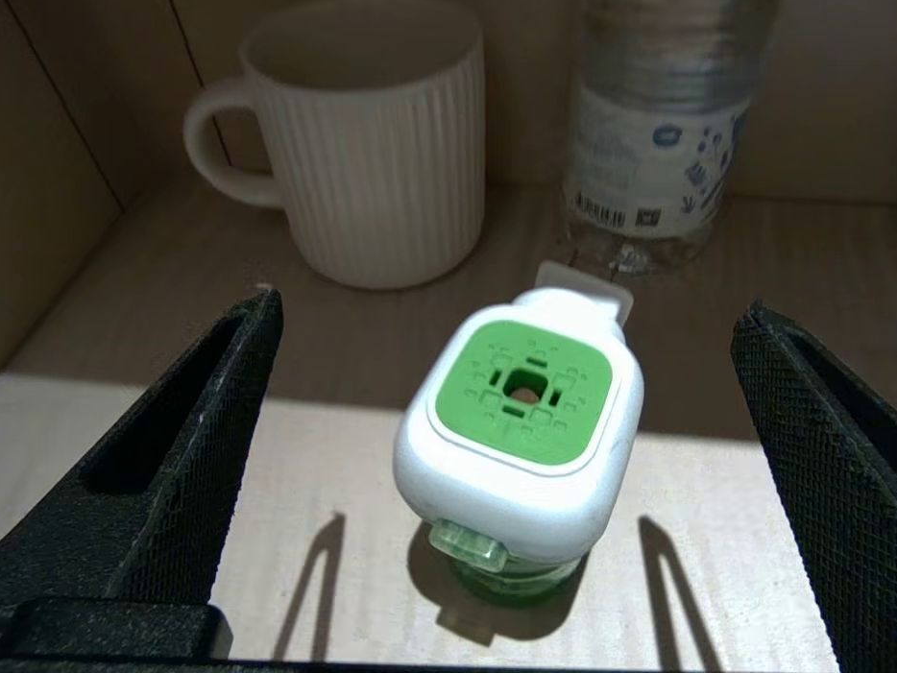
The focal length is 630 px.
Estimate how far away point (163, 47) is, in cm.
29.9
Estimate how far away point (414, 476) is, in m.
0.13
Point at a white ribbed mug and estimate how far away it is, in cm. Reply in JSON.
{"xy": [367, 136], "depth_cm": 22.4}
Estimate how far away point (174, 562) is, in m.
0.08
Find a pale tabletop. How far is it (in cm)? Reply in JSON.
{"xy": [304, 597], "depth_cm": 19.0}
